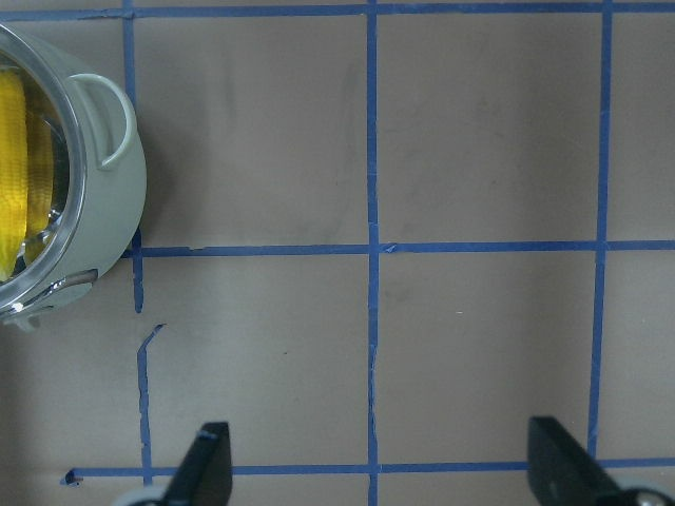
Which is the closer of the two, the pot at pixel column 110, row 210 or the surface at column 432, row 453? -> the pot at pixel column 110, row 210
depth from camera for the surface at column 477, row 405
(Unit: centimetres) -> 51.3 centimetres
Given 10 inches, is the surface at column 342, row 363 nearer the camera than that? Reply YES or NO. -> NO
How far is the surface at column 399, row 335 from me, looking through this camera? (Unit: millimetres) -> 508 millimetres
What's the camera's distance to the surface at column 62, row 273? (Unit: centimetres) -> 38.8 centimetres
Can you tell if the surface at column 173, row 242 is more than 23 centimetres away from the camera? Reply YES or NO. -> YES
